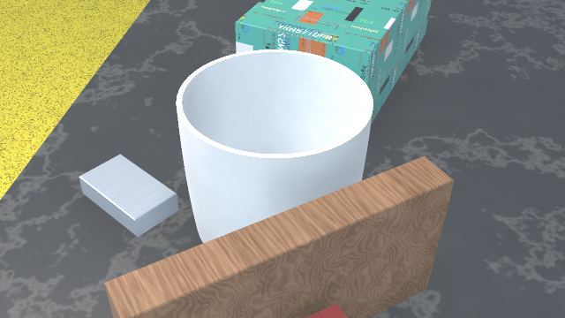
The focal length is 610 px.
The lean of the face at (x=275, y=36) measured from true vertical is 1°.
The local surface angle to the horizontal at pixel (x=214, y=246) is 0°.
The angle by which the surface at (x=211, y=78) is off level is 90°.
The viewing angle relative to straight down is 51°.
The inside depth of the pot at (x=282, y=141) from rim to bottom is 12.1 centimetres.
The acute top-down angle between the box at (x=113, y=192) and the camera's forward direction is 49°.
